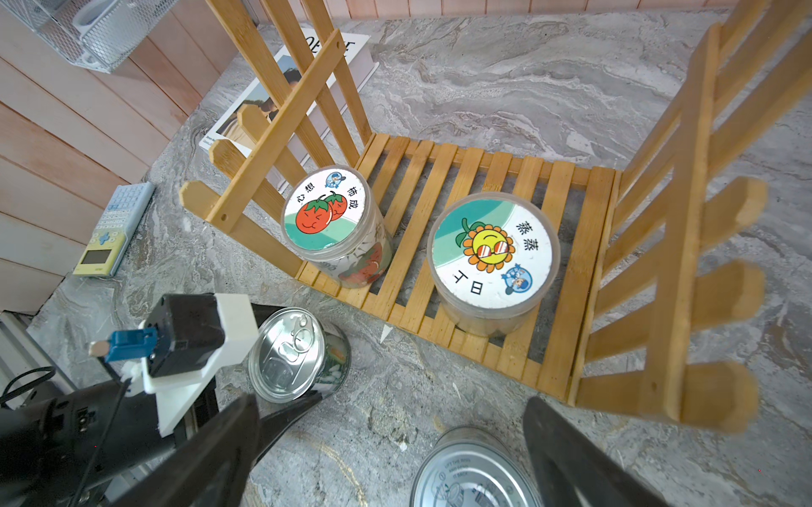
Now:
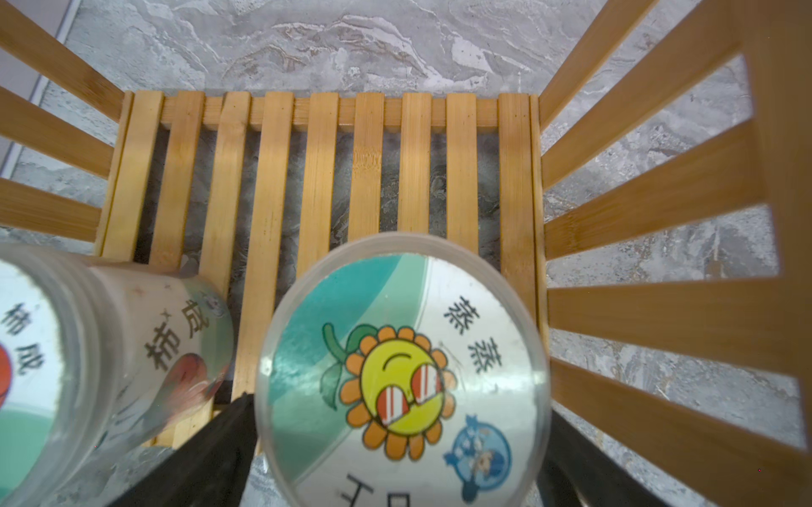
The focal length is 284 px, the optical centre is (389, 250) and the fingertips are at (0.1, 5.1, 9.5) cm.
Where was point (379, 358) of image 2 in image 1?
[483, 234]
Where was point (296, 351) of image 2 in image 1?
[449, 224]
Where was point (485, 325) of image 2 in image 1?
[534, 234]
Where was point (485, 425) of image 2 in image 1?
[523, 269]
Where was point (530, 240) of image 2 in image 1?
[592, 255]
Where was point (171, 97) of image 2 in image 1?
[393, 138]
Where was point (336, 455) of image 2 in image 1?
[456, 262]
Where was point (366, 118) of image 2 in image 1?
[497, 165]
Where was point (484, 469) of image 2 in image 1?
[518, 284]
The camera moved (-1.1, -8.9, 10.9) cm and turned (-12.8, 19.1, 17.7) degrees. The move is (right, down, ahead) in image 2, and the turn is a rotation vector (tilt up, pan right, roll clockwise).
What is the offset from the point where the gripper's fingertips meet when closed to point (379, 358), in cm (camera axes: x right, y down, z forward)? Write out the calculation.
Same point in image 1: (483, 234)
Lens distortion: small
Corrected for the turn = (483, 234) rotated by (12.8, -19.1, -17.7) degrees = (369, 158)
Shift in y = 158 − 358 = -200 px
Pixels from centre = 158 − 250 = -92 px
Depth = (focal length × move down − pixels from centre × move ahead) / shift = (284 × (-8.9) − (-92) × 10.9) / (-200) = (-2527.6 − (-1002.8)) / (-200) = -1524.8 / (-200) = 7.6 cm
Right of the camera ≈ -0.3 cm
Down from the camera ≈ 2.7 cm
Offset = (right, down, depth) − fingertips = (-0.3, 2.7, 7.6) − (0.1, 5.1, 9.5) = (-0.4, -2.4, -1.9) cm
If I closed now, would that point be between the fingertips? no
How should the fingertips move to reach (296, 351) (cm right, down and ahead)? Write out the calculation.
Same point in image 1: (449, 224)
Lens distortion: small
Corrected for the turn = (449, 224) rotated by (12.8, -19.1, -17.7) degrees = (334, 155)
Shift in y = 155 − 351 = -196 px
Pixels from centre = 155 − 250 = -95 px
Depth = (focal length × move down − pixels from centre × move ahead) / shift = (284 × (-8.9) − (-95) × 10.9) / (-196) = (-2527.6 − (-1035.5)) / (-196) = -1492.1 / (-196) = 7.6 cm
Right of the camera ≈ -2.5 cm
Down from the camera ≈ 2.5 cm
Offset = (right, down, depth) − fingertips = (-2.5, 2.5, 7.6) − (0.1, 5.1, 9.5) = (-2.6, -2.6, -1.9) cm
If I closed now, would that point be between the fingertips? no
